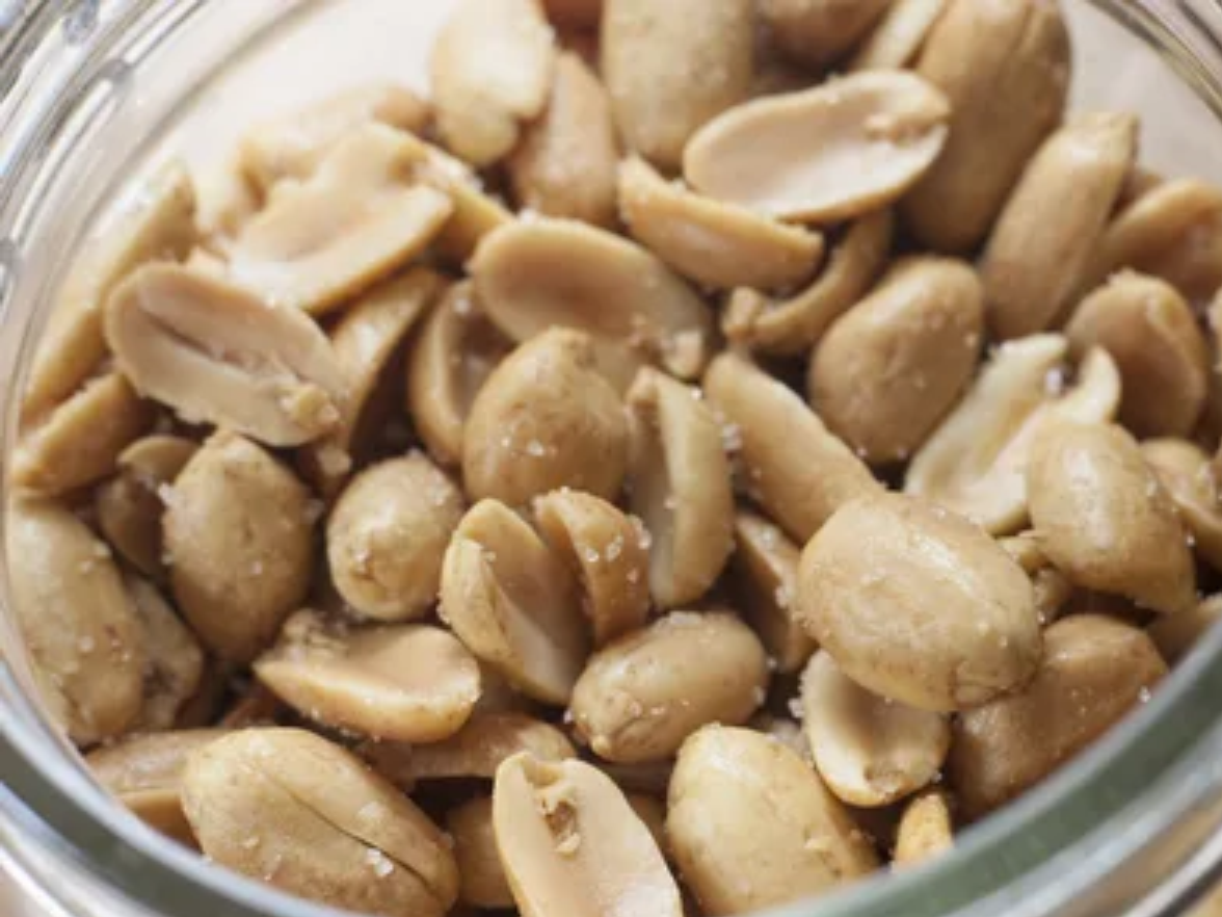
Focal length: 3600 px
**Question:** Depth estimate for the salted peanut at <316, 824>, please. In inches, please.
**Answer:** That's 7.9 in.

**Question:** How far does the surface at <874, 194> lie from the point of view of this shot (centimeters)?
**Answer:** Close to 22.4 cm.

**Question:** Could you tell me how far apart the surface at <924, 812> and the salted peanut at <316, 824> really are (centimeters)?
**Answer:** It comes to 3.4 cm.

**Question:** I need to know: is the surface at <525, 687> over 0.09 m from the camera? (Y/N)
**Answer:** Y

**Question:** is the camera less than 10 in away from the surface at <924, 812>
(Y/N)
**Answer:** Y

